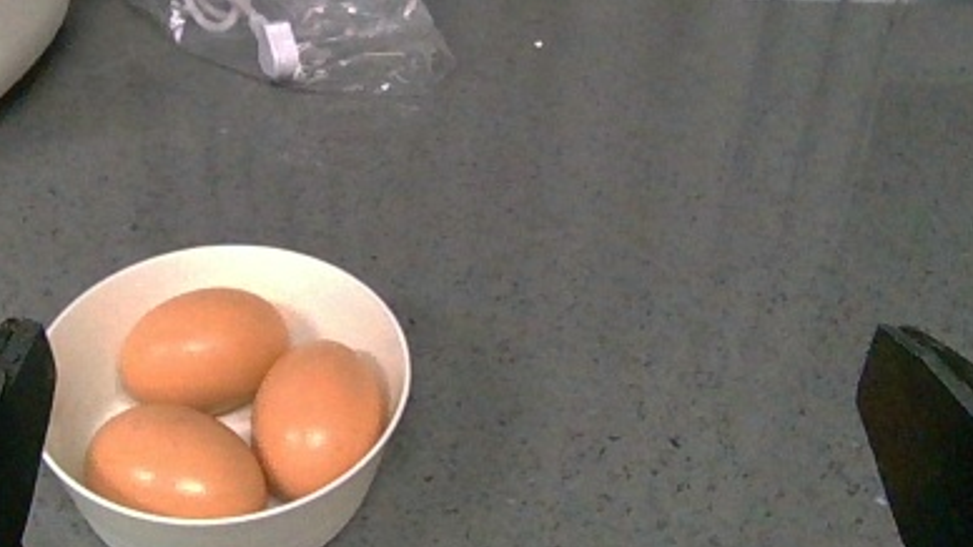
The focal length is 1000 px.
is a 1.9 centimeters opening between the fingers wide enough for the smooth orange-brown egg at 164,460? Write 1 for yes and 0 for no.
0
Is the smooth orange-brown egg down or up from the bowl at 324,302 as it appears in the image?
down
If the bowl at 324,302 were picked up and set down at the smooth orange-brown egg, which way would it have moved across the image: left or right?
left
